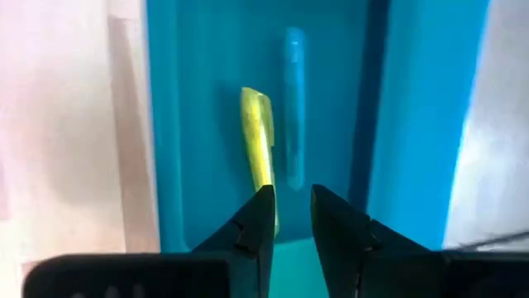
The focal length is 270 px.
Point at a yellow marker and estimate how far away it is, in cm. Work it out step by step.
Location: (258, 136)
Endpoints: (245, 139), (273, 137)
Span in the image = √((273 - 245)² + (139 - 137)²) = 28 px
Real span ≈ 1.6 cm
Depth = focal length × real span / span in the image = 270 × 1.6 / 28 = 15.4 cm
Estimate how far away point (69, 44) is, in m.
0.116
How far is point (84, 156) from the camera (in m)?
0.127
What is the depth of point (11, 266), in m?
0.126
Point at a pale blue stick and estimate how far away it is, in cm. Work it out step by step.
Location: (293, 108)
Endpoints: (295, 27), (295, 189)
Span in the image = 189 - 27 = 162 px
Real span ≈ 9.6 cm
Depth = focal length × real span / span in the image = 270 × 9.6 / 162 = 16.0 cm
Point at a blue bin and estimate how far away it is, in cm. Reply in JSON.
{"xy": [207, 99], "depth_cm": 14.1}
